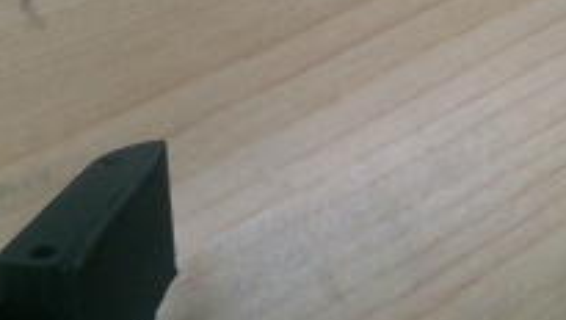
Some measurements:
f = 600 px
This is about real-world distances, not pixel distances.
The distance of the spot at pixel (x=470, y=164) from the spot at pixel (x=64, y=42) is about 10.7cm.
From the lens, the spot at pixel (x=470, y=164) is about 14.8cm away.
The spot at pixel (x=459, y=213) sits 14.3cm from the camera.
